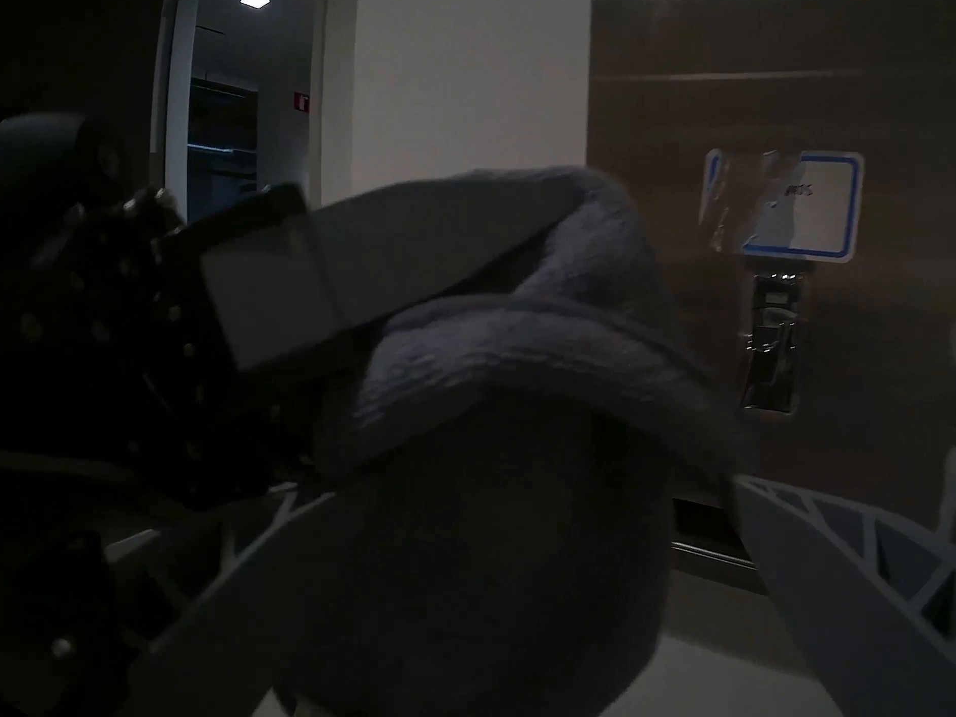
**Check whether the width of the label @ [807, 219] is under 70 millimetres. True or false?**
true

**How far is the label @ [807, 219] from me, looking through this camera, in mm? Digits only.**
259

